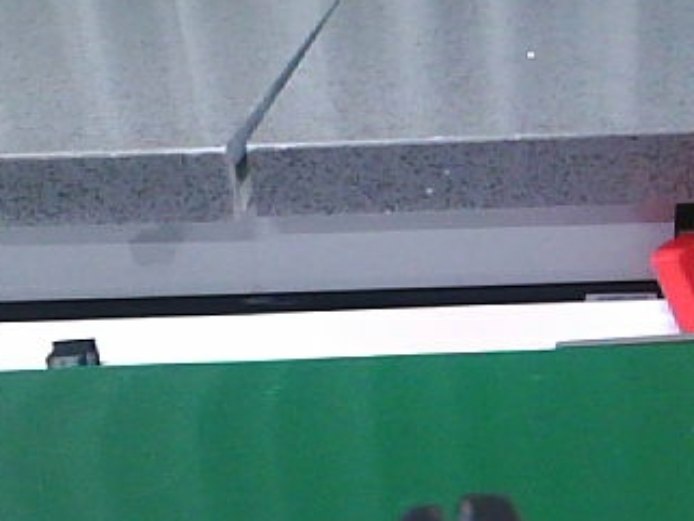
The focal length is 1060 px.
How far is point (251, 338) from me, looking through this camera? 55.6 cm
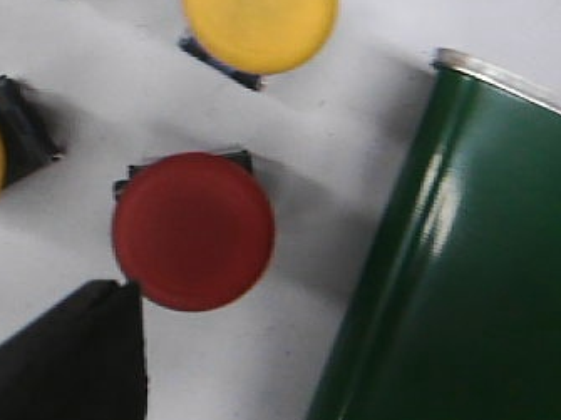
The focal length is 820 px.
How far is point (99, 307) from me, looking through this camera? 10.6 cm
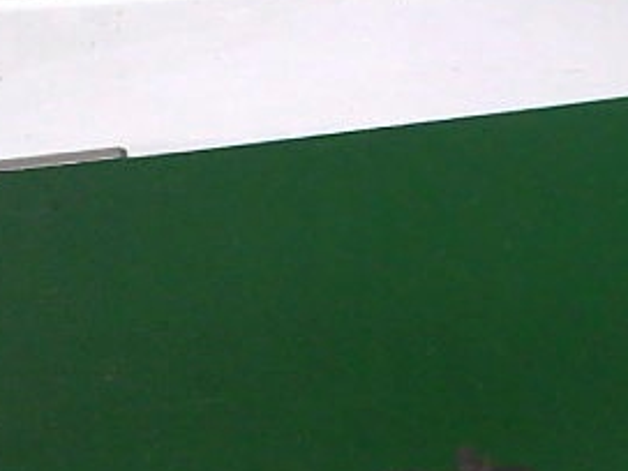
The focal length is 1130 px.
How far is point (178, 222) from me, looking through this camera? 36.1 cm
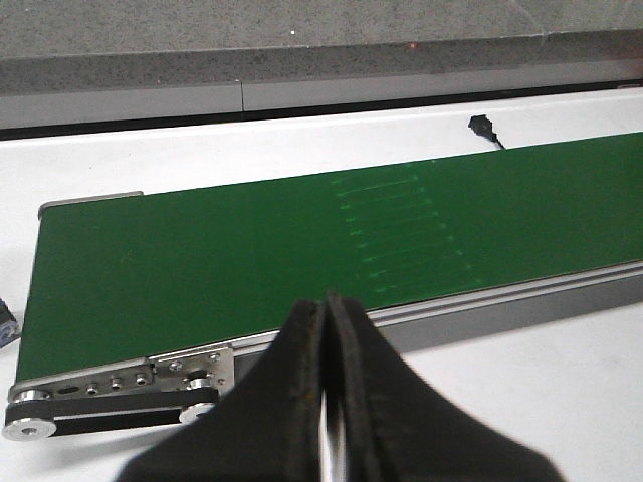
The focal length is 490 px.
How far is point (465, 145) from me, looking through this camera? 59.4 cm
